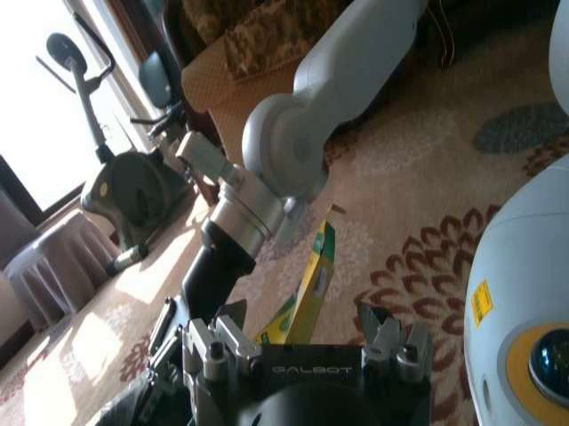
Prompt: How much distance separates the camera from the spot at (525, 99) in m? Number only.
Response: 0.98

Prompt: Not the pixel distance, the real one: how far is the spot at (42, 59) from the spot at (370, 285) in m? Number only.
Response: 2.70

Prompt: Tell me how far into the scene the spot at (13, 269) sits, measured from the camera. I need it in m. Number only.
Response: 1.93

Prompt: what depth is the spot at (42, 59) at
I need it in m. Number only.
Response: 2.16

Prompt: Looking at this photo, what's the depth of the spot at (205, 92) in m? Number only.
Response: 1.64

Prompt: Estimate the camera's range to the spot at (1, 369). I need it in m. Number only.
Response: 1.94

Prompt: Please tell me whether the spot at (370, 285) or the spot at (61, 271) is farther from the camera.
Response: spot at (61, 271)

